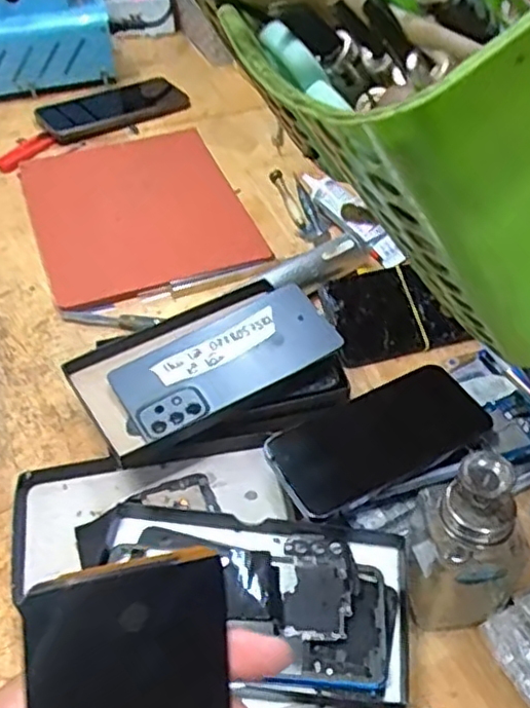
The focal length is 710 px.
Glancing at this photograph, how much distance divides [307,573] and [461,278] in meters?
0.271

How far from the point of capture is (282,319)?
20.70 inches

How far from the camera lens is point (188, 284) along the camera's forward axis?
608 mm

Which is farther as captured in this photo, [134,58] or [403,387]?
[134,58]

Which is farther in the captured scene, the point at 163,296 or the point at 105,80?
the point at 105,80

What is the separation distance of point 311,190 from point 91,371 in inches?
11.41

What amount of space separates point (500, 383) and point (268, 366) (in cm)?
16.7

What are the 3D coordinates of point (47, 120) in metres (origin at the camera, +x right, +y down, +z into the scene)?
(-0.237, -0.254, 0.804)

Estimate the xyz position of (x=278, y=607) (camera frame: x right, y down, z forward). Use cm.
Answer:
(0.8, 14.3, 38.8)

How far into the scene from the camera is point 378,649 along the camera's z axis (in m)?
0.373

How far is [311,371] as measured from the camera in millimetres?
501

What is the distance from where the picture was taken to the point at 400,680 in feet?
1.204

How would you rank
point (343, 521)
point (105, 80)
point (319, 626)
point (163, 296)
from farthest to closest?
1. point (105, 80)
2. point (163, 296)
3. point (343, 521)
4. point (319, 626)

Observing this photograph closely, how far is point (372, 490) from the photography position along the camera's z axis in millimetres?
438

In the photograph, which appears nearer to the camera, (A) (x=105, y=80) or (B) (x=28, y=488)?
(B) (x=28, y=488)

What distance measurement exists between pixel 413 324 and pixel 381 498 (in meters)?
0.173

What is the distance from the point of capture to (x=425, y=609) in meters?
0.401

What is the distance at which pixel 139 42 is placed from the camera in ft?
2.941

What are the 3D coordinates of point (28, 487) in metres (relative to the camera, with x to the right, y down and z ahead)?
(-0.156, 0.089, 0.469)

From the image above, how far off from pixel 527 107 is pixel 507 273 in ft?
0.150

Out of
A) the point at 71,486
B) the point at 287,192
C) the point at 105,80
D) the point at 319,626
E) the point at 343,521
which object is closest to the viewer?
the point at 319,626

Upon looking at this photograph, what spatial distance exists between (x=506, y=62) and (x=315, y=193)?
55.2 cm

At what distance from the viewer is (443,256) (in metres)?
0.174
